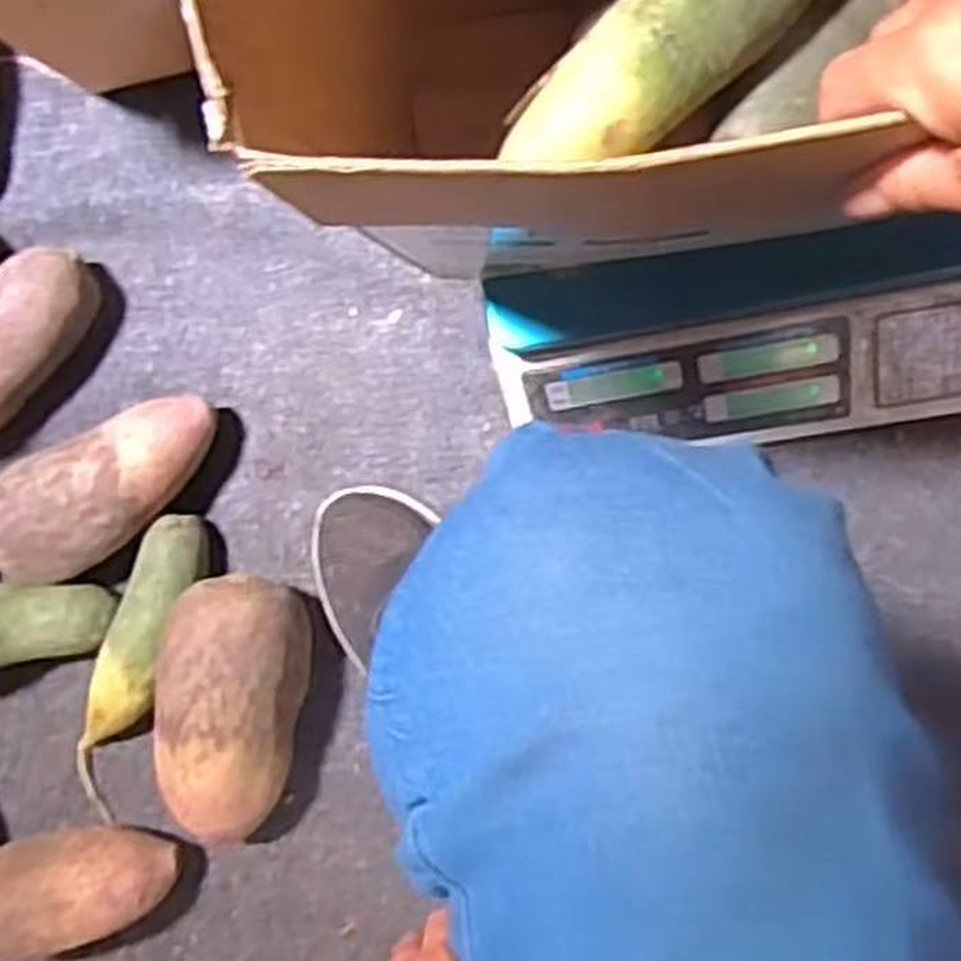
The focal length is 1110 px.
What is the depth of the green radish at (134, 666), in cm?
69.8
